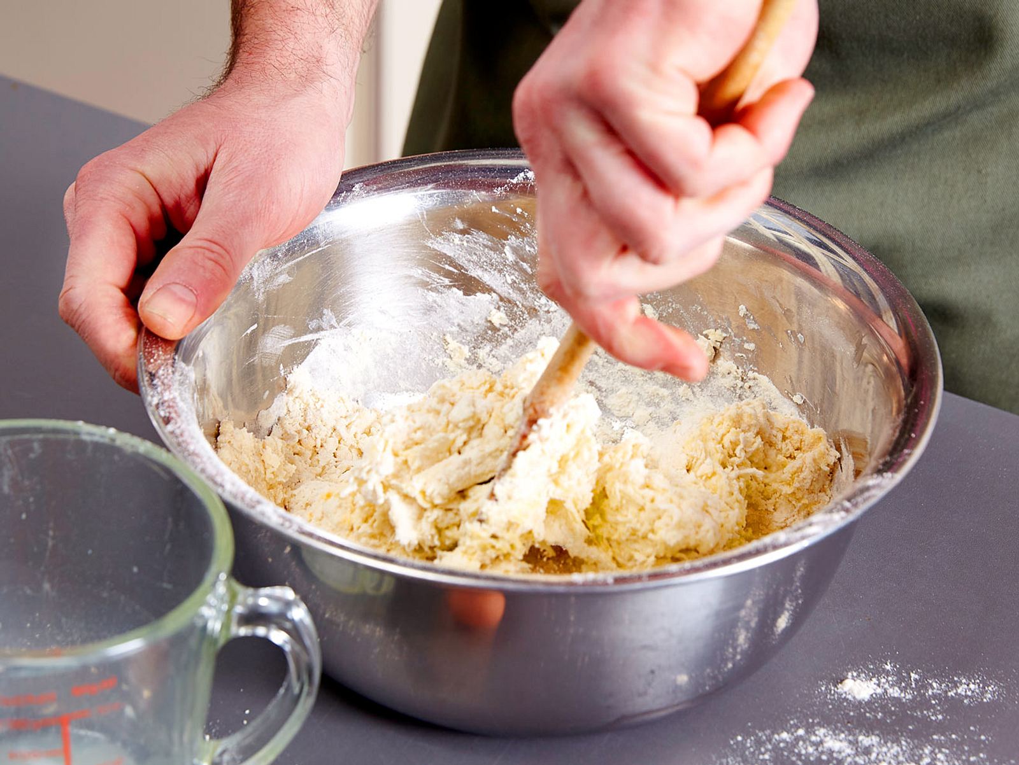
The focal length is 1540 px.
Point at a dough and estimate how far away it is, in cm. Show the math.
Location: (542, 486)
Endpoints: (221, 456), (828, 491)
Span in pixels = √((828 − 221)² + (491 − 456)²) = 608 px
Physical span ≈ 22.3 cm
Distance = focal length × physical span ÷ span in pixels = 1540 × 22.3 ÷ 608 = 56.5 cm
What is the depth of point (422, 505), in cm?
55.4
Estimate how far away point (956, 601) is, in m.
0.592
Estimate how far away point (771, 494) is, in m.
0.599
